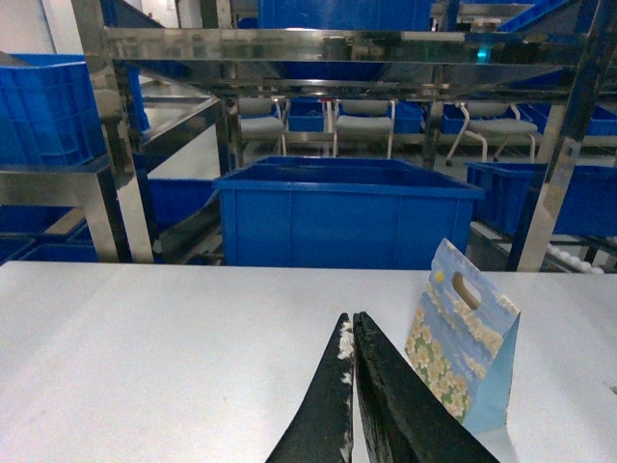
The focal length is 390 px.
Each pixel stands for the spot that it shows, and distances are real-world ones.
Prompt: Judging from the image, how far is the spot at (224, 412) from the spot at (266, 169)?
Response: roughly 708 millimetres

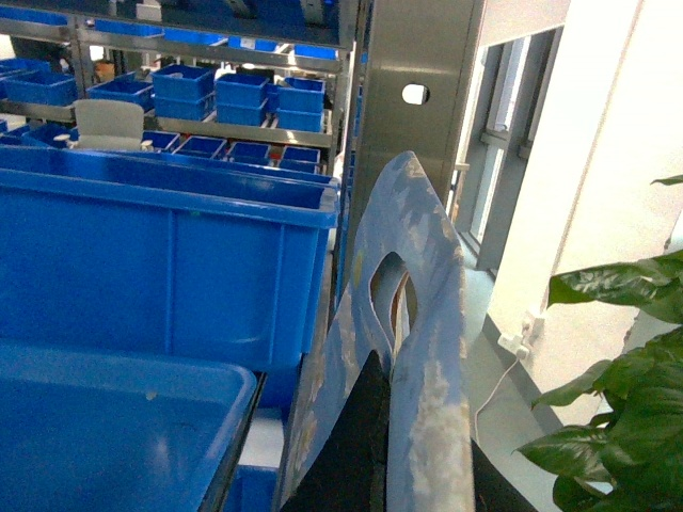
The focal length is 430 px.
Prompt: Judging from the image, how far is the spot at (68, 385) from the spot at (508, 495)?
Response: roughly 436 millimetres

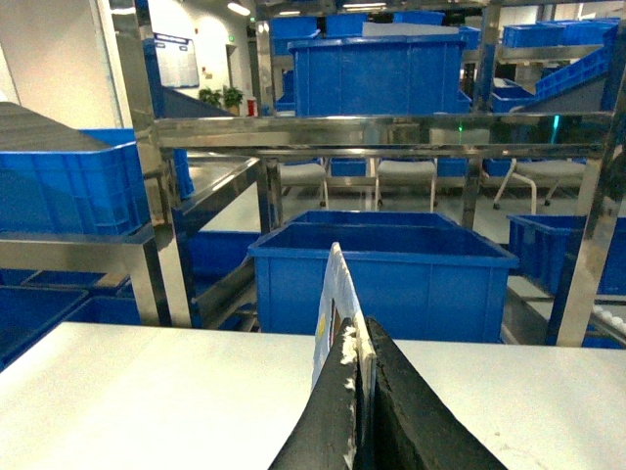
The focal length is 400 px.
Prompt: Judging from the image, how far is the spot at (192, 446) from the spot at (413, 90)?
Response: roughly 719 millimetres

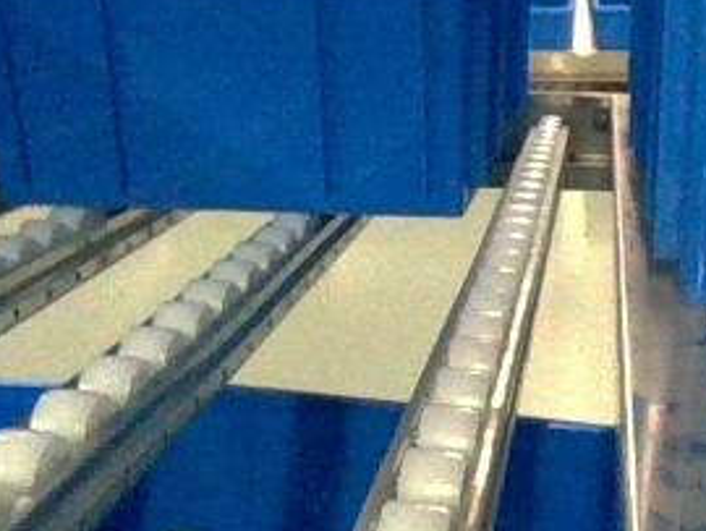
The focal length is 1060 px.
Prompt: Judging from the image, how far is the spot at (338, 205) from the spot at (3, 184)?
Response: roughly 220 millimetres

